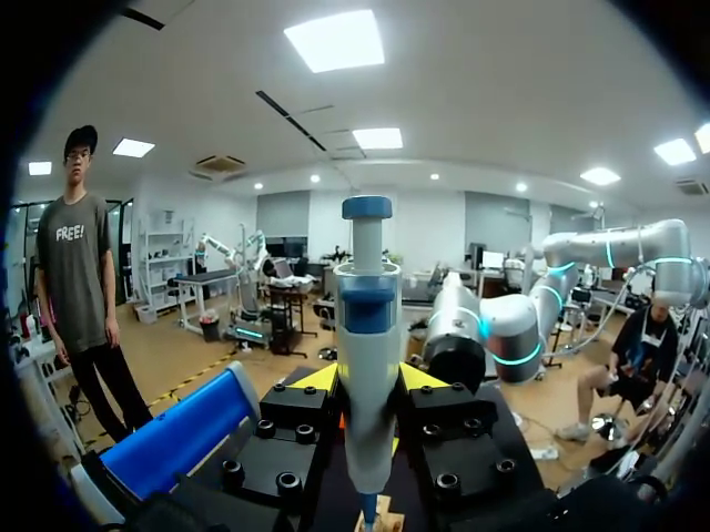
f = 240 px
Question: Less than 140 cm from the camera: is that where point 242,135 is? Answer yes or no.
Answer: No

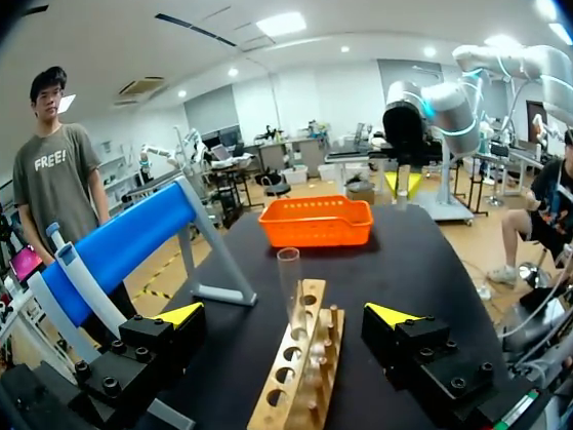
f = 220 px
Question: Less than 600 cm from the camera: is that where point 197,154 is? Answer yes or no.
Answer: Yes

